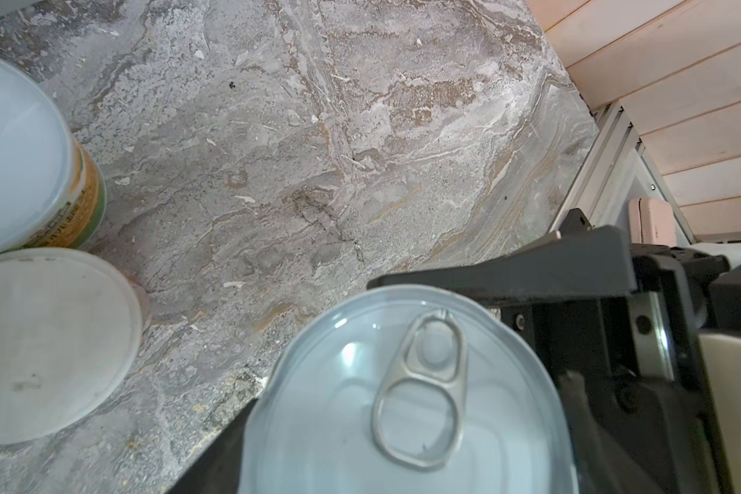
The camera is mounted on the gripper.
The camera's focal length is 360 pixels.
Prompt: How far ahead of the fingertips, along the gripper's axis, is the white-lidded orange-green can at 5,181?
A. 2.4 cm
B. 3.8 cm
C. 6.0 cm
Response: C

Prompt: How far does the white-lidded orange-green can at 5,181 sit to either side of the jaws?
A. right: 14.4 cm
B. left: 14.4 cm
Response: B

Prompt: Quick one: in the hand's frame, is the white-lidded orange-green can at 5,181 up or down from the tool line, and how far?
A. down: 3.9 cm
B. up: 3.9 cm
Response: B

